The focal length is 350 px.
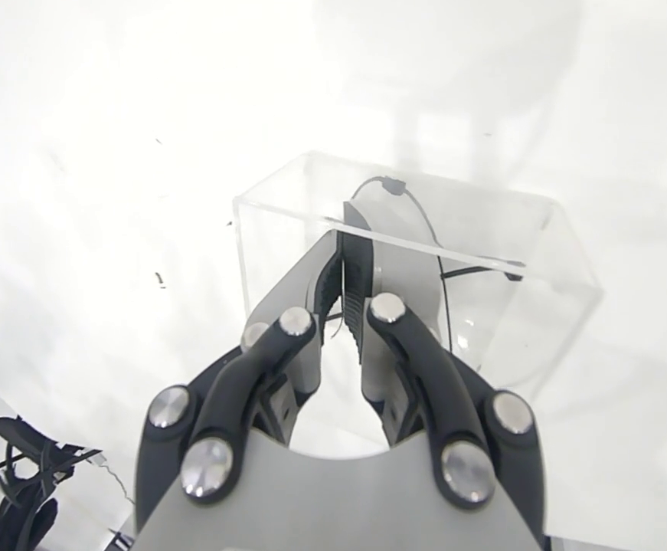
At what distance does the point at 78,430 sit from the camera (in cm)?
45.4

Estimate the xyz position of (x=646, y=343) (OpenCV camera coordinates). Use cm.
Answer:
(10.8, 2.2, 12.0)

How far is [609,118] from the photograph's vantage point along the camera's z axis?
0.276ft

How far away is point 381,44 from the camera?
0.092m

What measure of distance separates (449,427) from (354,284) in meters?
0.052

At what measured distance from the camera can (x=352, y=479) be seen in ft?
0.205

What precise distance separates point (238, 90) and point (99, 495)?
199.73 inches

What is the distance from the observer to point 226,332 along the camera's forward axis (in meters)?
0.214

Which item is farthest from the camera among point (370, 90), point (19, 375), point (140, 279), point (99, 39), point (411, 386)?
point (19, 375)

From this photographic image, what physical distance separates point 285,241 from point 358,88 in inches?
2.88

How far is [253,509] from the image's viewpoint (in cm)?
6.0

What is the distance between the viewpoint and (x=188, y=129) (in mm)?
136

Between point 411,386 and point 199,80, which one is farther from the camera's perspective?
point 199,80

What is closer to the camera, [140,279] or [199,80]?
[199,80]

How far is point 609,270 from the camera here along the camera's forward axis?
109 millimetres

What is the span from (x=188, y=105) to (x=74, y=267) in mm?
170

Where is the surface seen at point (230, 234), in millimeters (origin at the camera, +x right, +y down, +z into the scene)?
(-49, -21, 163)
